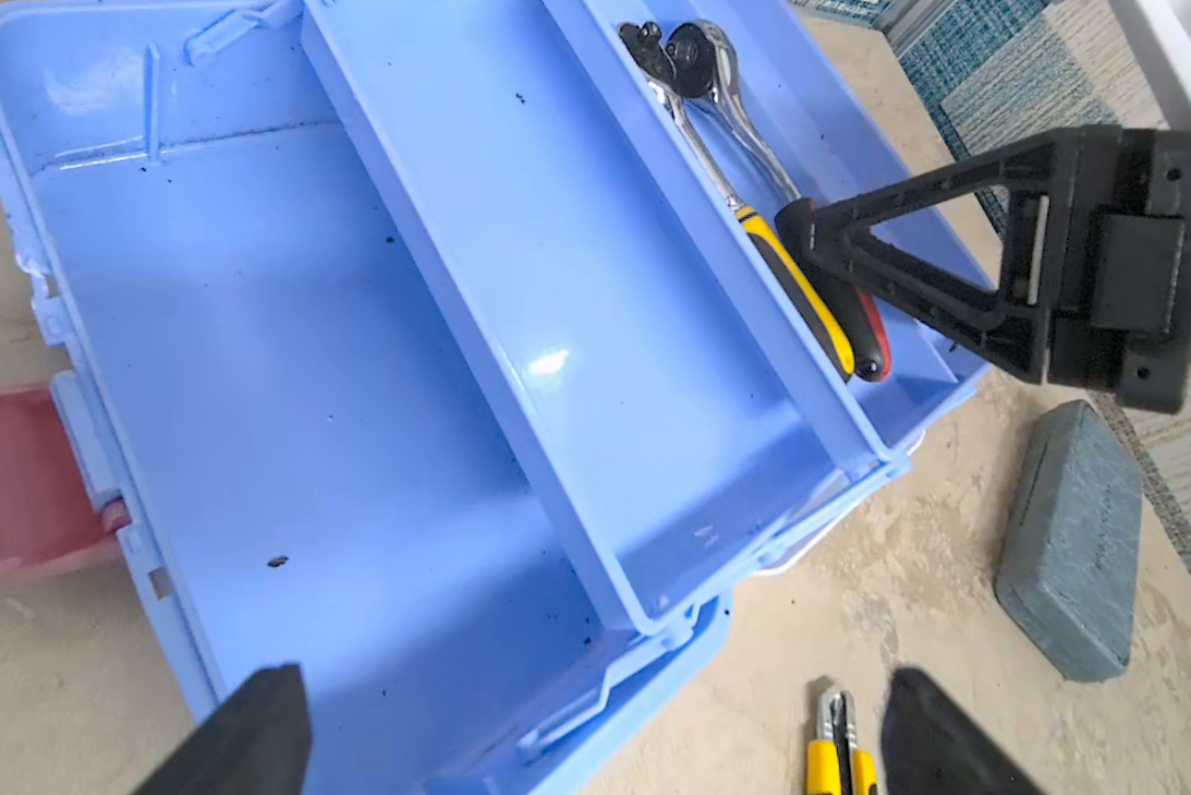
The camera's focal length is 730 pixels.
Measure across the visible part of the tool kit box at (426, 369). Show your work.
True size ~ 31.6 cm
Edges: (101, 528), (887, 145)
Size in pixels = sqrt((887 - 101)**2 + (528 - 145)**2) = 874 px
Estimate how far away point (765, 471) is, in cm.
27.0
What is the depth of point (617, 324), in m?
0.274
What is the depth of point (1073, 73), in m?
0.612
